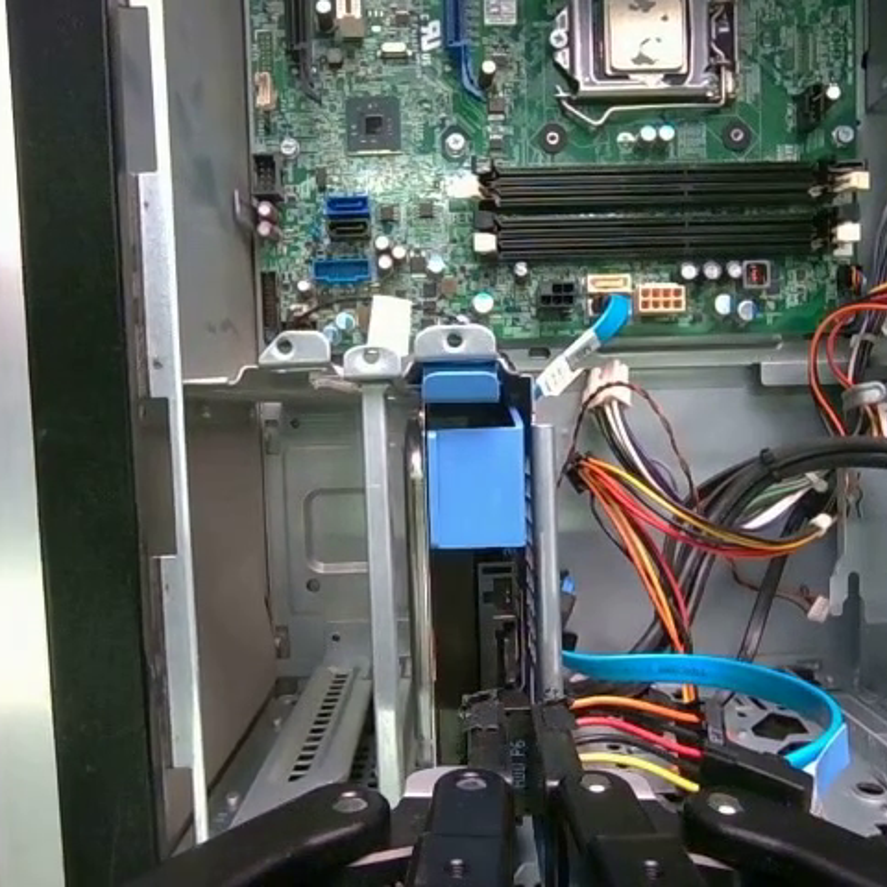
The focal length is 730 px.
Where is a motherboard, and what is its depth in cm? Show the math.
Position in the image: (498, 165)
Endpoints: (254, 173), (863, 173)
Span in pixels = 863 − 254 = 609 px
True span ≈ 23.9 cm
Distance = focal length × true span / span in pixels = 730 × 23.9 / 609 = 28.6 cm
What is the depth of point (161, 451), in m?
0.15
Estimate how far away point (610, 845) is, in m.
0.09
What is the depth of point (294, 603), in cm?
31.8
